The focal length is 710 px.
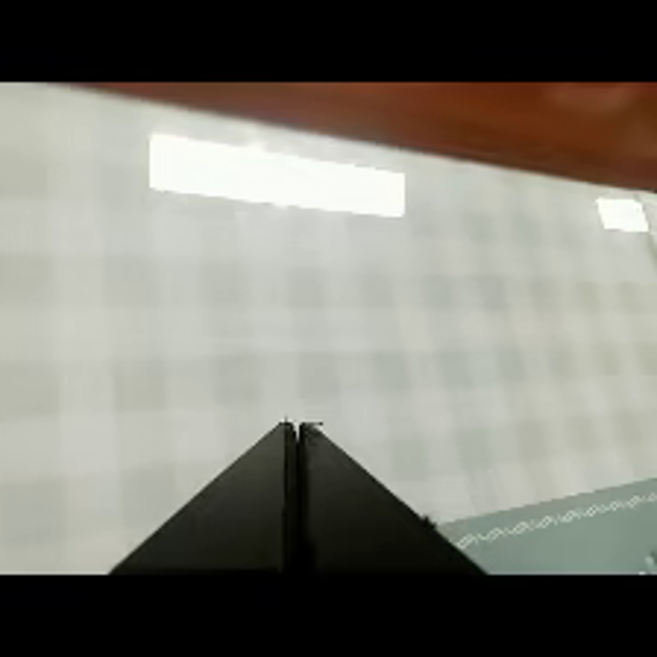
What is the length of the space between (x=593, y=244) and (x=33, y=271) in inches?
25.36

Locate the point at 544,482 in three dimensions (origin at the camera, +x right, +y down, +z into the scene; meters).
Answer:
(0.227, 0.136, 0.673)

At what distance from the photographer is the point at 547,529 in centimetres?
65.3

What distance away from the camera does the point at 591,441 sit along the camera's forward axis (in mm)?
723

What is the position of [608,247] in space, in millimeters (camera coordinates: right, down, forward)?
(368, -112, 857)

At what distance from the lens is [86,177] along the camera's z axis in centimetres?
53.3

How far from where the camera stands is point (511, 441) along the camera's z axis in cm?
66.7

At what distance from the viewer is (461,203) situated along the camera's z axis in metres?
0.75

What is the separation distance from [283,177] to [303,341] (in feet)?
0.51

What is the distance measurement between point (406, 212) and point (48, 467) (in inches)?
16.44

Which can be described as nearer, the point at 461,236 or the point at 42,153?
the point at 42,153

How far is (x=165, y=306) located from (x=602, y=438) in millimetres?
477

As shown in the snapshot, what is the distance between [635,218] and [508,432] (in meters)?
0.42

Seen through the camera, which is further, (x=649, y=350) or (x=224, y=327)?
(x=649, y=350)

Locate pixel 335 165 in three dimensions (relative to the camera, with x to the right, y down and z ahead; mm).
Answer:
(28, -166, 671)

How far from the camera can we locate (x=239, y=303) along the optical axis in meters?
0.57

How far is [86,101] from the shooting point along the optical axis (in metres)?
0.55

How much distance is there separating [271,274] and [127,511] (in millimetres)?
229

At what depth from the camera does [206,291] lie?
558mm

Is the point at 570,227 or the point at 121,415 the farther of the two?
the point at 570,227

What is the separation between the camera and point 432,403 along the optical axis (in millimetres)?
636
